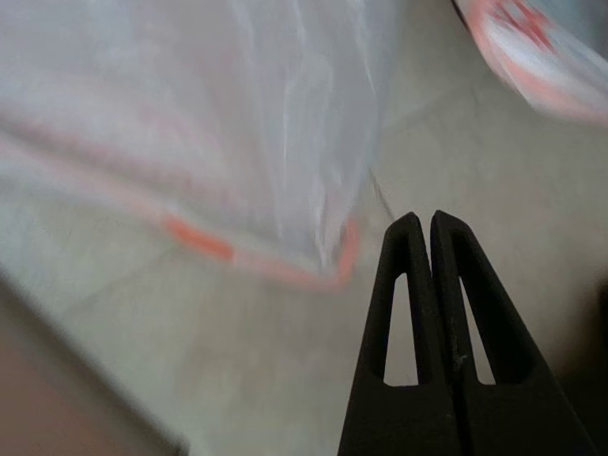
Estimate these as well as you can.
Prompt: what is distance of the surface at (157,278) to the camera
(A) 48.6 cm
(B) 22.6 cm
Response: A

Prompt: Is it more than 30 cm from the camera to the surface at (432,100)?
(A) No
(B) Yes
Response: B

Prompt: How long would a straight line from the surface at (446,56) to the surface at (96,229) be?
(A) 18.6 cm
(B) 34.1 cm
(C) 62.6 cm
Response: B

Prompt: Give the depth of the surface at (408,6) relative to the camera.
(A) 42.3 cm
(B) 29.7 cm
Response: A

